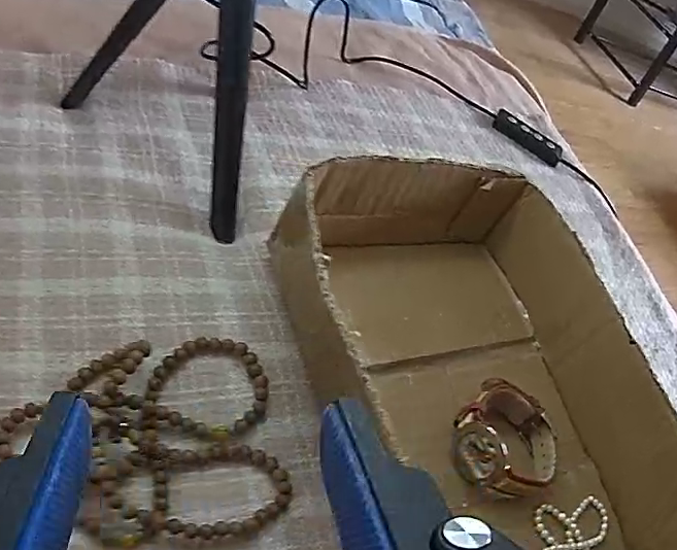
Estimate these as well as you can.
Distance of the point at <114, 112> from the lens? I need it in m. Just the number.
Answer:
0.375
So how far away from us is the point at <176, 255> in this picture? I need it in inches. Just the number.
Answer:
12.8
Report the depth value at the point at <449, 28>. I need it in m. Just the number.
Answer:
0.697
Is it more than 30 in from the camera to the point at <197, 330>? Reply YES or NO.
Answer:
NO
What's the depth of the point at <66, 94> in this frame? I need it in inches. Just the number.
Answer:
14.5
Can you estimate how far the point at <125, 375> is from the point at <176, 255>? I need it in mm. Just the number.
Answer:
92
